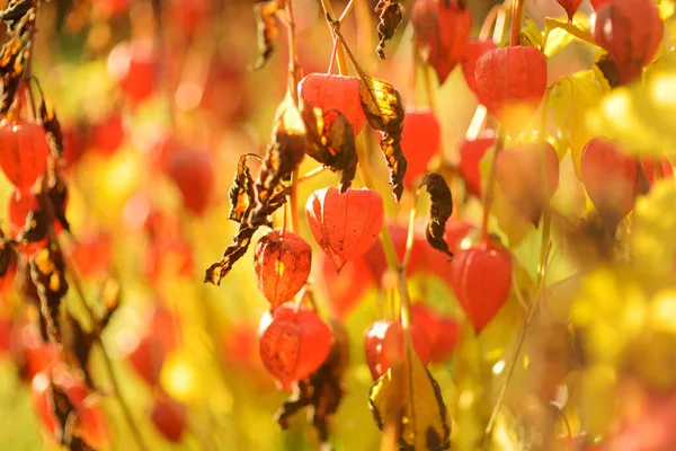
* **the heart-shaped orange husk at (345,221) grip opening:** 1.8 inches
* **the papery seed pod at (512,83) grip opening:** 1.7 inches
* **foreground pick, the drooping stem at (490,185) vs the dried brown leaf at (388,124):** the dried brown leaf
* **the dried brown leaf at (388,124) max extent:** 2.8 inches
* **the drooping stem at (490,185) longest dimension:** 3.0 inches
